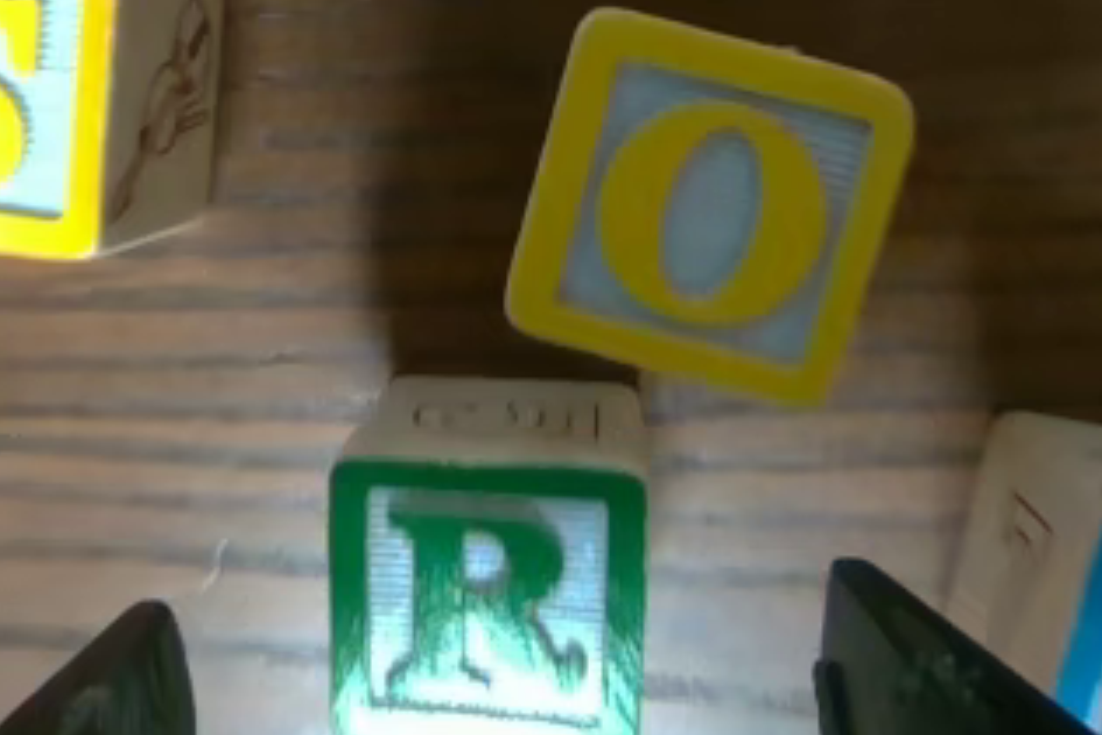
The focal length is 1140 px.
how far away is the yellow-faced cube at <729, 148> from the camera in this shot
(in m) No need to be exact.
~0.10 m

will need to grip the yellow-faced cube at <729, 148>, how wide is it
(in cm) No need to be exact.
~3 cm

